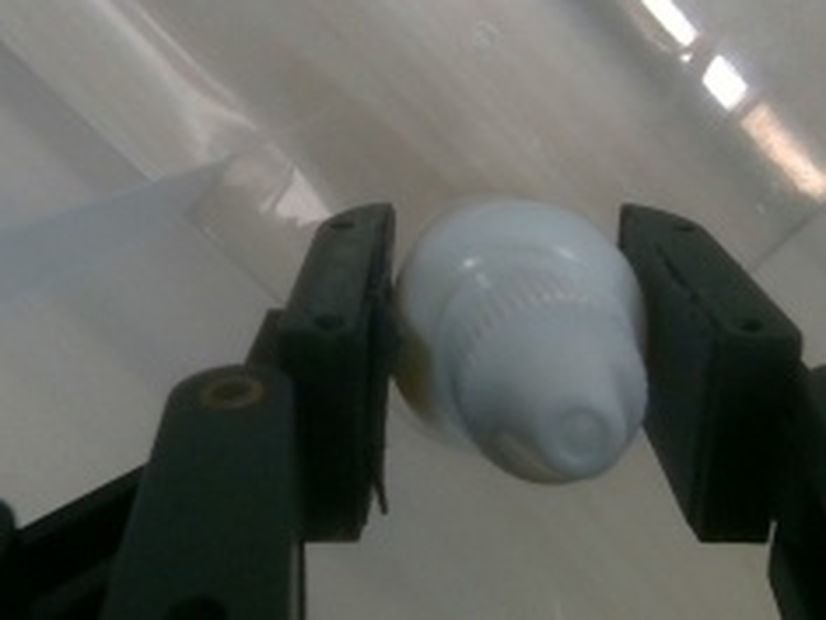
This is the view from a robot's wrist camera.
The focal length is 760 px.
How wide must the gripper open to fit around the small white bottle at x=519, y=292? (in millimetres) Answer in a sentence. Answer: Measured across, the small white bottle at x=519, y=292 comes to 26 mm.
